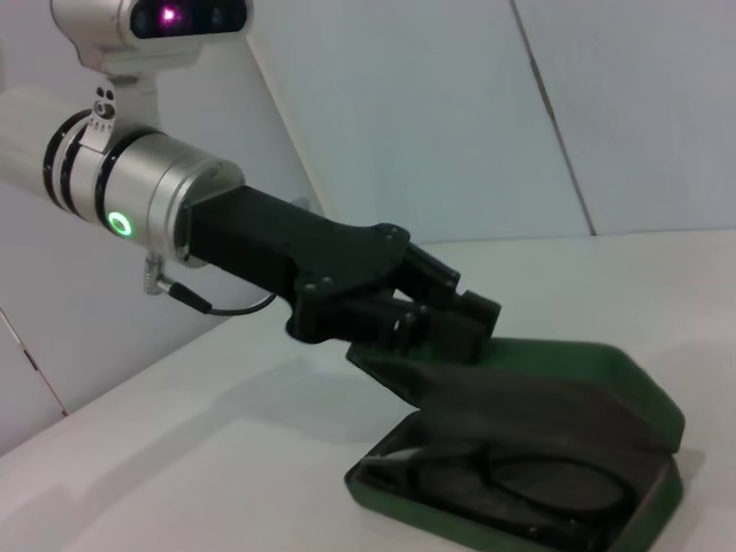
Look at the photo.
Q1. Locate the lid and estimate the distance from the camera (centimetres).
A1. (576, 385), 28 centimeters

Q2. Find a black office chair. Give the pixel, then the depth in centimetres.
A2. I don't see a black office chair.

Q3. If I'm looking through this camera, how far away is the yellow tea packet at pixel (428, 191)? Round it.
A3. No yellow tea packet in view, so I can't say.

